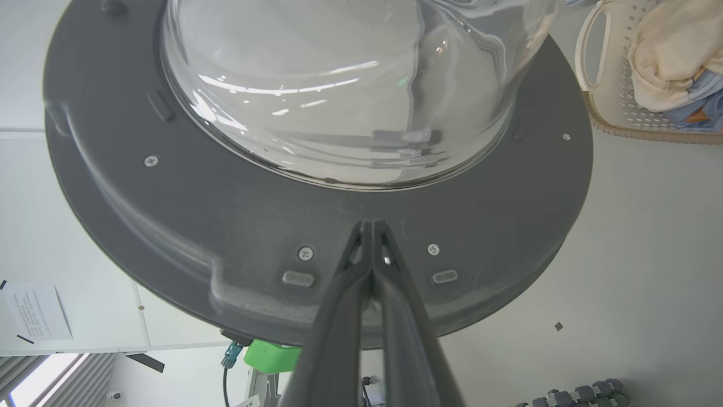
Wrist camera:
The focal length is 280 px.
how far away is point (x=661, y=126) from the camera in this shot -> 42 cm.
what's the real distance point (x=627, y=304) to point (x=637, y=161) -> 25 cm.
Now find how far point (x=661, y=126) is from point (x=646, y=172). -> 7 cm.
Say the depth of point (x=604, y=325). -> 49 cm.
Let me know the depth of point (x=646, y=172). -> 44 cm.
